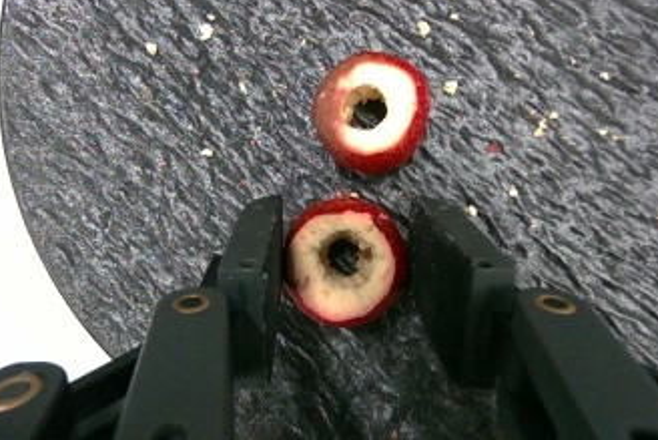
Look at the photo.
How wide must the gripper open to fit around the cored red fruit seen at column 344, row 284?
Around 2.3 centimeters.

